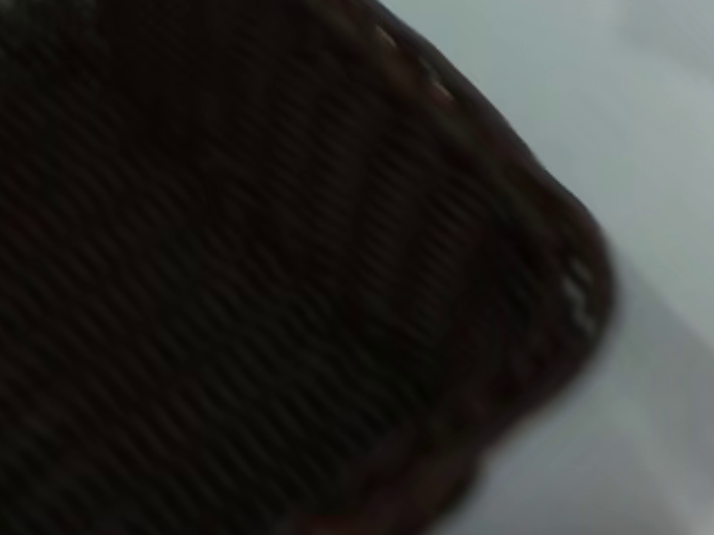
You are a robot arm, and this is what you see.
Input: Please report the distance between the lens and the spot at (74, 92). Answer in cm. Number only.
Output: 53
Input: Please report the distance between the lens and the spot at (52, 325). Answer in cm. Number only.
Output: 48
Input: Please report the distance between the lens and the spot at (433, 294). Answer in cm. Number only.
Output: 41
